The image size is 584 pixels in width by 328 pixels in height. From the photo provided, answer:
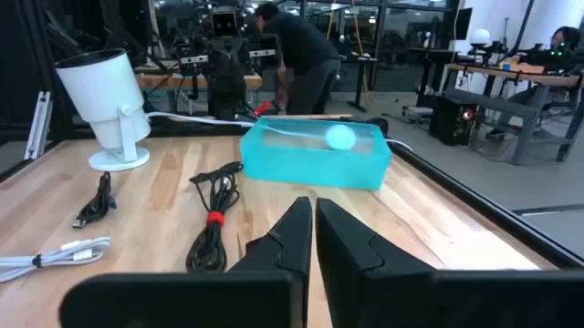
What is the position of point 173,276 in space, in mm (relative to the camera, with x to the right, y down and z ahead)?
(-14, 14, 36)

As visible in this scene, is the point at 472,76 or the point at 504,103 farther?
the point at 472,76

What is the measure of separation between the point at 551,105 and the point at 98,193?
12.203 ft

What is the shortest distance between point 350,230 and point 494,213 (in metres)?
0.442

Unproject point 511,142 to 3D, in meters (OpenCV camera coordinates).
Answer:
(2.355, -0.231, 3.148)

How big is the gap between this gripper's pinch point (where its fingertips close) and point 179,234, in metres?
0.302

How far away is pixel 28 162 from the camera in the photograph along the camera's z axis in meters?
0.534

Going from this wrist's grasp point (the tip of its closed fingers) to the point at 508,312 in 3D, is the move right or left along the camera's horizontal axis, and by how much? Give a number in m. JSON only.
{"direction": "right", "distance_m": 0.018}

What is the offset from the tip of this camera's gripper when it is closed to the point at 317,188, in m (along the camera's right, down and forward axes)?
(0.033, 0.021, 0.381)

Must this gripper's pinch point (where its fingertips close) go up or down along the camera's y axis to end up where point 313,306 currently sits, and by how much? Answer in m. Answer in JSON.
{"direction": "down", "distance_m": 0.115}

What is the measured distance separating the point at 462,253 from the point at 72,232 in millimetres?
469

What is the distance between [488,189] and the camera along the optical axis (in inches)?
90.39

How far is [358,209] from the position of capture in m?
0.436

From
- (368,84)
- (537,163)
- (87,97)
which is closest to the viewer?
(87,97)

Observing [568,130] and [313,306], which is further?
[568,130]

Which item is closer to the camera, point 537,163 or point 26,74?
point 26,74

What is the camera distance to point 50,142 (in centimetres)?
62.5

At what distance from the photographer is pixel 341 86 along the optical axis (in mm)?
4482

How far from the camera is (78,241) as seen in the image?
0.343 metres

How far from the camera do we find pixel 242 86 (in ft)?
2.307

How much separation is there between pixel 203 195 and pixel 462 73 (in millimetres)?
3784

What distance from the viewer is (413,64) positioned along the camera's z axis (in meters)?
4.537

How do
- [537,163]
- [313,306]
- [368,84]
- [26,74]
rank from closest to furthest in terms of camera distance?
[313,306], [26,74], [537,163], [368,84]

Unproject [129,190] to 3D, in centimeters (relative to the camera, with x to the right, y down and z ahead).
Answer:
(-24.7, 4.1, 45.5)

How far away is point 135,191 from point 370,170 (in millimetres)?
365

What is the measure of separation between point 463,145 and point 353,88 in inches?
72.91

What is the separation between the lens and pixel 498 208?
42.8 centimetres
